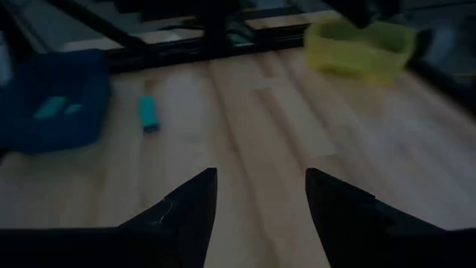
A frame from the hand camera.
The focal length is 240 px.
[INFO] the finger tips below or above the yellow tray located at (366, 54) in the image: below
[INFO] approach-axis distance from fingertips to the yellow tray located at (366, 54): 35.8 centimetres
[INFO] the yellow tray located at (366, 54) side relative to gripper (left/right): right
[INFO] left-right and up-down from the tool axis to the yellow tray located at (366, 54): right: 21.5 centimetres and up: 3.9 centimetres
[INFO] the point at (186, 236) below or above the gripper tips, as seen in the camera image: below
